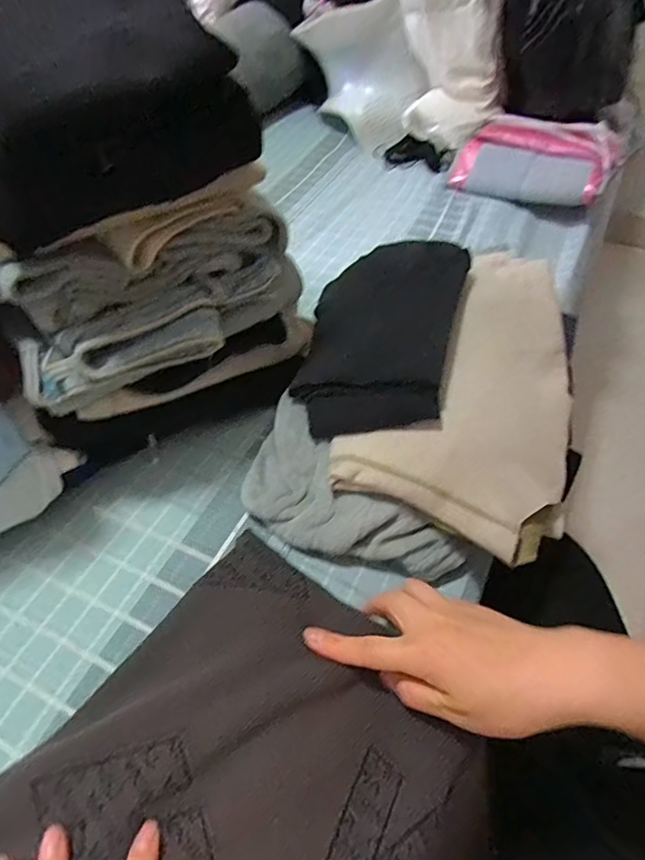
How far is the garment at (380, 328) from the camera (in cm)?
52.3
